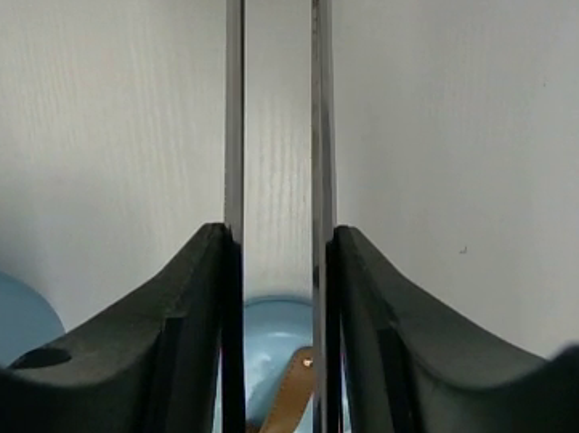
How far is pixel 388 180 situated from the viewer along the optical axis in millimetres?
352

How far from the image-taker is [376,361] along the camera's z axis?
86 millimetres

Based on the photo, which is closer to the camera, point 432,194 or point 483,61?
point 483,61

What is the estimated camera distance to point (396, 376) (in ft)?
0.246

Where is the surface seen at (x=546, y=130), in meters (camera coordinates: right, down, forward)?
(0.141, -0.047, 0.341)

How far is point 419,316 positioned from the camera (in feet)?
0.304

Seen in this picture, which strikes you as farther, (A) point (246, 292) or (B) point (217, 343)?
(A) point (246, 292)

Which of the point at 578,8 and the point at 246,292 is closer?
the point at 578,8

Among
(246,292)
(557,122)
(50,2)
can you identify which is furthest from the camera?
(246,292)

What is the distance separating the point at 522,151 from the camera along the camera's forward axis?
34.6 centimetres

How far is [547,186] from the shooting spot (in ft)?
1.169

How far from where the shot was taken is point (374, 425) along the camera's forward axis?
0.089 m

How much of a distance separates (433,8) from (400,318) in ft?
0.838

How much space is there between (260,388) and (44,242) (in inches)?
6.02

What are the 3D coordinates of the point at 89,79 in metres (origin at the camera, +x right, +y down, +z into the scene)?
(-0.105, -0.072, 0.322)

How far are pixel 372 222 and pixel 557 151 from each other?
0.360 feet

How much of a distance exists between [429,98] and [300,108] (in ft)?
0.225

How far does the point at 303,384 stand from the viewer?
374 millimetres

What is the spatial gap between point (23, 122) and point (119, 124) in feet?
0.169

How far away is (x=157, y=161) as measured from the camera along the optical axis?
343 millimetres

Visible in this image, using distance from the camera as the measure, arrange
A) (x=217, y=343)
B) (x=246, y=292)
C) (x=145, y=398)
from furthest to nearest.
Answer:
1. (x=246, y=292)
2. (x=217, y=343)
3. (x=145, y=398)

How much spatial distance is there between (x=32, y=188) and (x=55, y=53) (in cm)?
7.9

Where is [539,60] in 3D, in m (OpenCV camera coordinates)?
(0.131, -0.082, 0.323)
